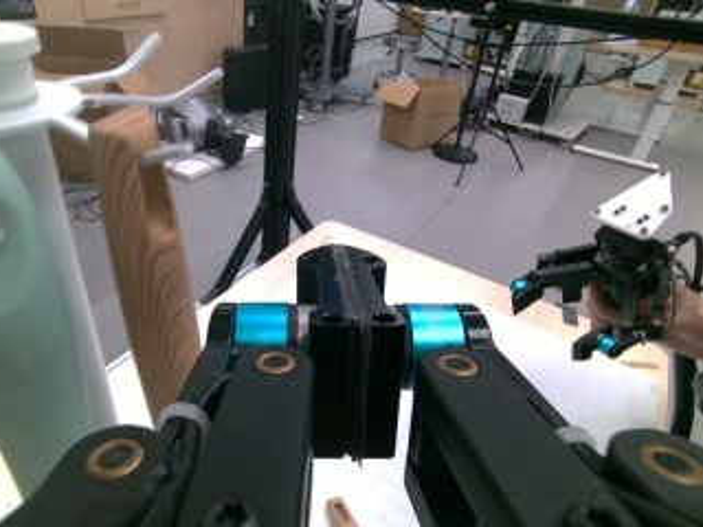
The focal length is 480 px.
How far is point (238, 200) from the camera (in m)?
2.338
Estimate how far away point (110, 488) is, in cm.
4.9
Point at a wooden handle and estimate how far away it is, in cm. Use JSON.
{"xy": [139, 214], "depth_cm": 10.9}
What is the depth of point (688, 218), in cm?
255.2
